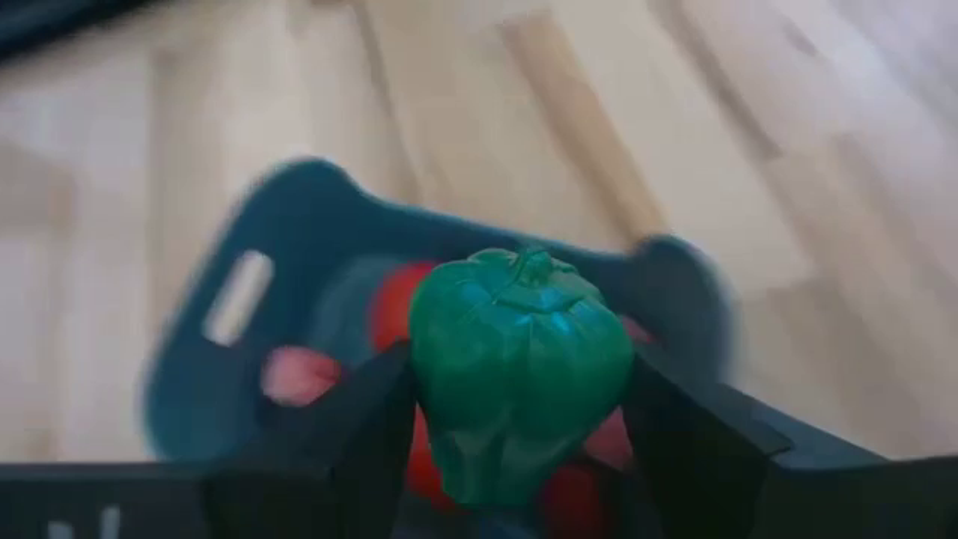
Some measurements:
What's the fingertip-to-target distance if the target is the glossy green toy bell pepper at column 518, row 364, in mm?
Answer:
25 millimeters
